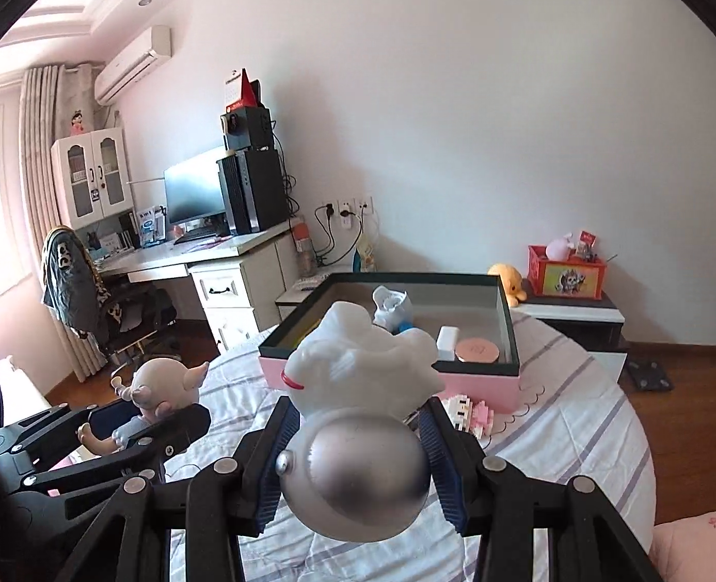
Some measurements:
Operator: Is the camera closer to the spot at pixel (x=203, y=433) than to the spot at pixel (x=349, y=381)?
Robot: No.
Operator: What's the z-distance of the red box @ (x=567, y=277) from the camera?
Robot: 1.088 m.
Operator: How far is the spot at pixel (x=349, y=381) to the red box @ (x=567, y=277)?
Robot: 1.313 m.
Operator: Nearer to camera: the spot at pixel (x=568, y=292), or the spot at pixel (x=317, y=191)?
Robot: The spot at pixel (x=568, y=292).
